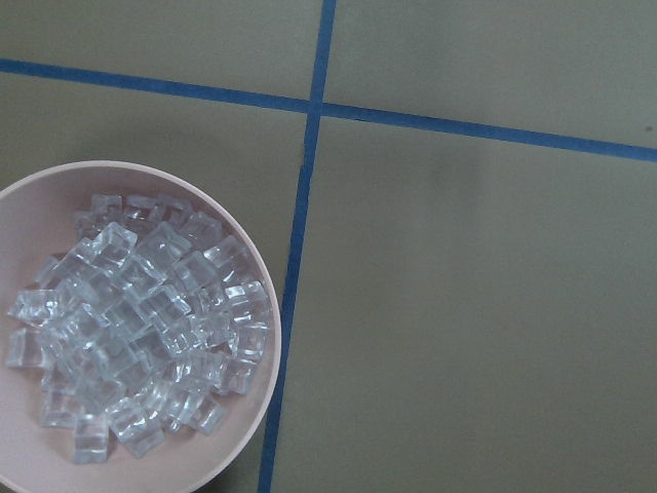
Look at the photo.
1. What's the end-to-end length of the ice seen at (92, 431) (centimeters)? No need to be exact. Tell me briefly.
Estimated 3 cm.
2. Find the true width of the ice seen at (92, 431). (Unit: centimeters) No need to be exact. Tell me briefly.
2 cm
3. How far away does the bowl seen at (37, 205) sit from the point where this was shot (centimeters)? No need to be exact. Answer in a sentence.
The bowl seen at (37, 205) sits about 29 cm away.
